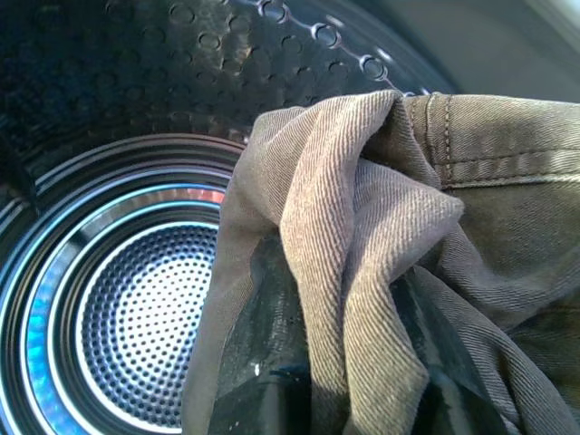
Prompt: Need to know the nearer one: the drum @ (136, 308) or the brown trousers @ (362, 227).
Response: That's the brown trousers.

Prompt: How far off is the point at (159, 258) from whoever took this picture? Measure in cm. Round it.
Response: 60cm or so.

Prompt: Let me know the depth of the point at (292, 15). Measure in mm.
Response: About 317mm.

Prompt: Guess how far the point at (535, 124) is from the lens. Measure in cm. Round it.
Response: About 8cm.

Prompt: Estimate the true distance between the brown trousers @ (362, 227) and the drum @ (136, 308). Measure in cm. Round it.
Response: ~59cm

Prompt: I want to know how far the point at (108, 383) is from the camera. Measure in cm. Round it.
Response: Roughly 54cm.

